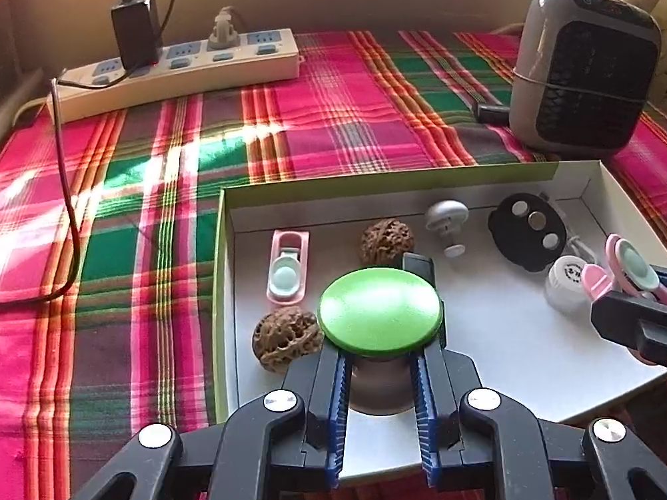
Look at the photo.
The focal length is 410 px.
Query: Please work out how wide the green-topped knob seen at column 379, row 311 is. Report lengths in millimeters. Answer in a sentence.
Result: The breadth of the green-topped knob seen at column 379, row 311 is about 33 millimeters.
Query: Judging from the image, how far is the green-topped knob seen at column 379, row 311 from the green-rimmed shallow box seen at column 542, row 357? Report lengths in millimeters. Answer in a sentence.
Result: distance from the green-topped knob seen at column 379, row 311 to the green-rimmed shallow box seen at column 542, row 357 is roughly 125 millimeters
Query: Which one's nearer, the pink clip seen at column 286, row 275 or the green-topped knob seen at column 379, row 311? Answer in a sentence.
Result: Of the two, the pink clip seen at column 286, row 275 and the green-topped knob seen at column 379, row 311, the one nearest the camera is the green-topped knob.
